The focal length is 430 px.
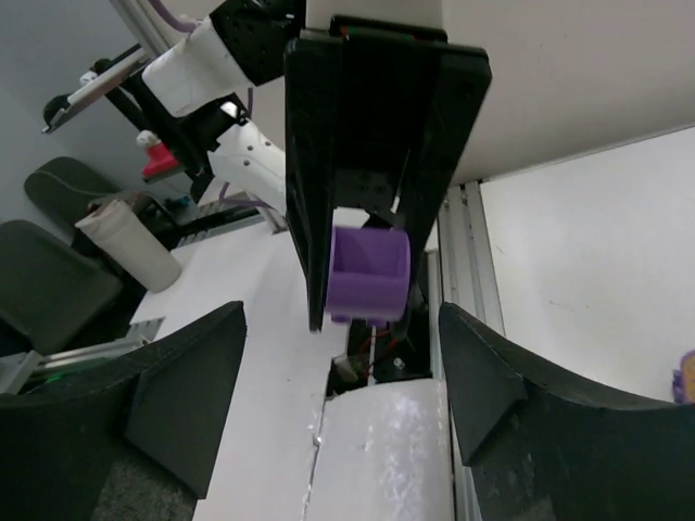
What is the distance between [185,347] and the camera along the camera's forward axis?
0.326 feet

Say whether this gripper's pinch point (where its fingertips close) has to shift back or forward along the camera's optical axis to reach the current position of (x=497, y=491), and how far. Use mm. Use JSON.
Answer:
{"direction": "back", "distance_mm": 64}

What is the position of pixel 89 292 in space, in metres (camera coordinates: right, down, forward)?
(-1.209, 0.159, 1.908)

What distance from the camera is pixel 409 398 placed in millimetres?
460

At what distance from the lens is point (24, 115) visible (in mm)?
2272

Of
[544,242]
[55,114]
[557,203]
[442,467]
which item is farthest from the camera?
[55,114]

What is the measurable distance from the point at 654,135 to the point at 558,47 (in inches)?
7.47

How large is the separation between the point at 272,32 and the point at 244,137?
22.8 cm

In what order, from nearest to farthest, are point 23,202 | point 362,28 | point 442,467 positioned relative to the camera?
point 362,28
point 442,467
point 23,202

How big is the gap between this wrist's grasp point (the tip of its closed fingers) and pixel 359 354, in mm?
407

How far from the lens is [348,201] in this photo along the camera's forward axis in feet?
0.661

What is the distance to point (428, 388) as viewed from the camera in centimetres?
45.9

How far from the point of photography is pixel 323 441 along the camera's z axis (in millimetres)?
474

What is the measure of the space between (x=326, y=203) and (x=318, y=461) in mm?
367

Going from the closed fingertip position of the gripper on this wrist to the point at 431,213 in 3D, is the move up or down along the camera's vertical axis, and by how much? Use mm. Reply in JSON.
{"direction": "up", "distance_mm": 39}

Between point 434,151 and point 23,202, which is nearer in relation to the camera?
point 434,151

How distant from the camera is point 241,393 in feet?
1.893

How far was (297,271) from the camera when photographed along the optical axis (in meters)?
0.716

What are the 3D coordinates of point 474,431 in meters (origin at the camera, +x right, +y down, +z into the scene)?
(0.028, 0.042, 0.102)

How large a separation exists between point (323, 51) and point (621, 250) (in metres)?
0.465

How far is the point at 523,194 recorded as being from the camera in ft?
2.053

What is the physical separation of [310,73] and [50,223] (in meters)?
2.803

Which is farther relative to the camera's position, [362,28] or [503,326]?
[503,326]

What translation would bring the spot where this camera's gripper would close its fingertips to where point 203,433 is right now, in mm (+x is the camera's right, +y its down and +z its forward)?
(-34, 27, -40)

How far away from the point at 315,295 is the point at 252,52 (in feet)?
0.638

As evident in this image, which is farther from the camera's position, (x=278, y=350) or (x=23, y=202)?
(x=23, y=202)

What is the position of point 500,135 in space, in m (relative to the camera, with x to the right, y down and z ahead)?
(0.230, -0.197, 0.685)
